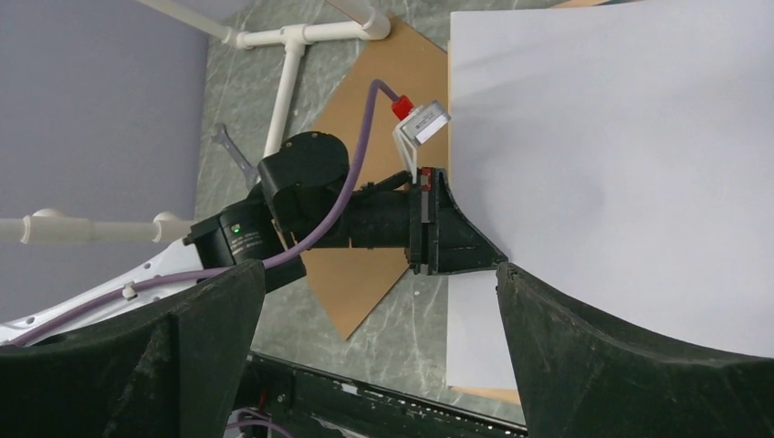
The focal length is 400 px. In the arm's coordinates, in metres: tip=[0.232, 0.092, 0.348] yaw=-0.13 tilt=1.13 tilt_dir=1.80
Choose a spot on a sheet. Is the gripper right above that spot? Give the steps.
Sheet: pixel (613, 96)
Where the gripper would land: (579, 270)
Error right in the picture: about 0.044 m
Error up in the picture: about 0.182 m
Picture right, in the arm's axes = (cos(yaw), sin(yaw)) = (cos(-0.13), sin(-0.13)) = (0.992, -0.130)
Picture up, in the arm's axes = (-sin(yaw), cos(yaw)) = (0.130, 0.992)
Move = error right * picture right + error up * picture up = 0.044 * (0.992, -0.130) + 0.182 * (0.130, 0.992) = (0.067, 0.175) m
Target = tip + move = (0.232, 0.092) + (0.067, 0.175) = (0.299, 0.267) m
Length of the move = sqrt(0.067^2 + 0.175^2) = 0.187 m
Lined up (within 0.02 m)? 0.187 >= 0.02, so no
